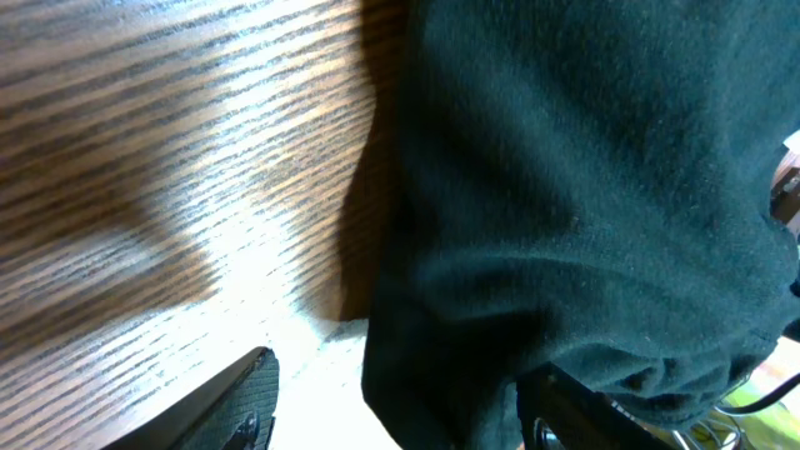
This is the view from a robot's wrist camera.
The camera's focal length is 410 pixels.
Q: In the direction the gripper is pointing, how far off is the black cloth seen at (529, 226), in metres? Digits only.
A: 0.023
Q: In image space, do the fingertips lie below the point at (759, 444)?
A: no
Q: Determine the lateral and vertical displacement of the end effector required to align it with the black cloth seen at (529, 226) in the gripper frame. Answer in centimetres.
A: right 3.4 and up 2.6
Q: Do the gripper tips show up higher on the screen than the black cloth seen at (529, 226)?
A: no
